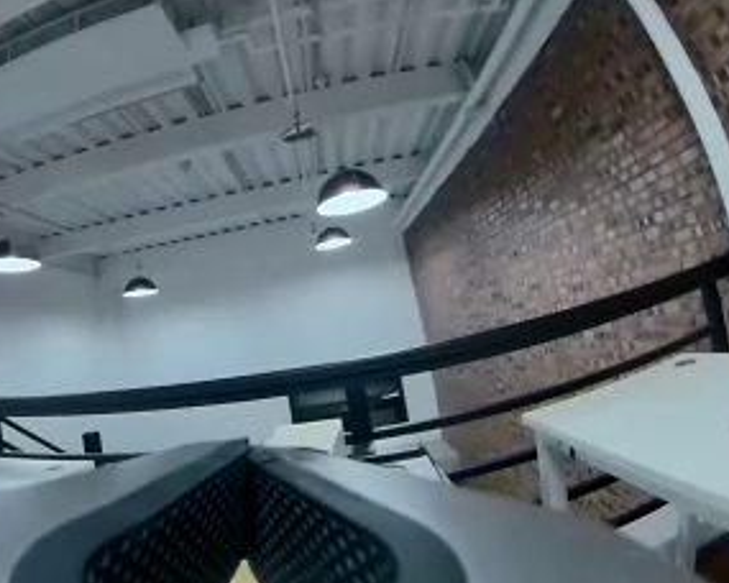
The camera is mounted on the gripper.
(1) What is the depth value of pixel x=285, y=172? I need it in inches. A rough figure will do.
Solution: 190 in
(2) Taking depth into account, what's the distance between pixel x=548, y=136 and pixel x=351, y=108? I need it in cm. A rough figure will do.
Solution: 158 cm
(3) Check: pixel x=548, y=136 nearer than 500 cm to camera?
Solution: yes
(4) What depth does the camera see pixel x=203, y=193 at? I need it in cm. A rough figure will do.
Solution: 478 cm
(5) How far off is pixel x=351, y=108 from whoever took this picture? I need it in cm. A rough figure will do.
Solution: 315 cm
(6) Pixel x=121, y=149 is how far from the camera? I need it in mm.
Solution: 2958 mm
